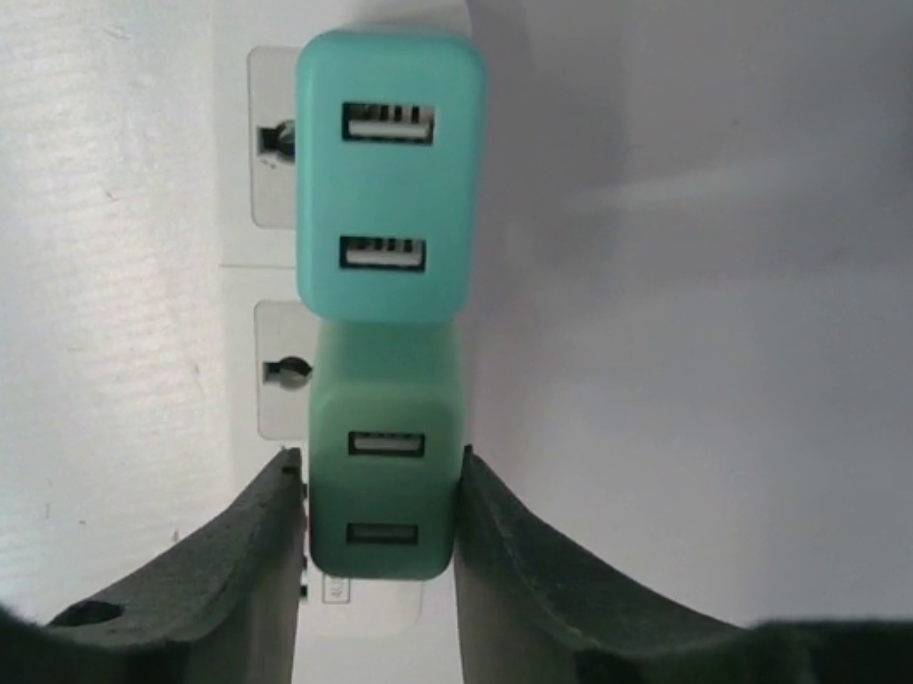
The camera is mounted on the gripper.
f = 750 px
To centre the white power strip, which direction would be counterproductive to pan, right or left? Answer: right
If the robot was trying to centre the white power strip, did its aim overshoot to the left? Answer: no
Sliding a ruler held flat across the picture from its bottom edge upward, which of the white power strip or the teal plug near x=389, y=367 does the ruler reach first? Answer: the teal plug
